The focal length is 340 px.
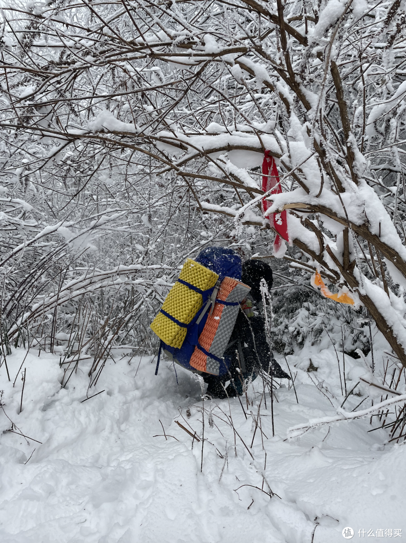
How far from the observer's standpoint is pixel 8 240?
4090mm

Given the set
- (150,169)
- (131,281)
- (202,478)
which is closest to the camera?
(202,478)

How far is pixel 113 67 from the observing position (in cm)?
197

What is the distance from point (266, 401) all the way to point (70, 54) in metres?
2.77

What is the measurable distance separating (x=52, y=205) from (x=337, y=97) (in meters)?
4.67

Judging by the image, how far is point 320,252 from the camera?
1.46 metres

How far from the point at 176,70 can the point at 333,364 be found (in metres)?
3.25

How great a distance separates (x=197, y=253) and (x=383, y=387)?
11.5ft

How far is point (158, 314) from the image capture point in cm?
279

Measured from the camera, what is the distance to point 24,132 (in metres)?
1.65

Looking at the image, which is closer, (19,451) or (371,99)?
(19,451)

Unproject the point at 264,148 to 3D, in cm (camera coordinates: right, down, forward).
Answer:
(26, -51, 140)

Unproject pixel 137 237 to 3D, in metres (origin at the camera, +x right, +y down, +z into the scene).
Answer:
(-1.01, -0.52, 5.14)

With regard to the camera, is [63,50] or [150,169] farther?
[150,169]

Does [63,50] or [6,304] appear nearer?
[63,50]

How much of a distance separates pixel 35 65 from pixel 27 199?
3.30 m

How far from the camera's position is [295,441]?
77.2 inches

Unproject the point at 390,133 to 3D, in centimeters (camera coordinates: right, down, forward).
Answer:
(163, -119, 292)

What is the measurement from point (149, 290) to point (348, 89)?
9.75ft

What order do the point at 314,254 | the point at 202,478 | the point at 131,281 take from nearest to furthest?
the point at 314,254
the point at 202,478
the point at 131,281

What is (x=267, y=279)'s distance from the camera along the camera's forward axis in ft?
9.84

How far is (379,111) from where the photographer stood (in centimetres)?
246

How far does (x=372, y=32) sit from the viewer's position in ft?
6.58
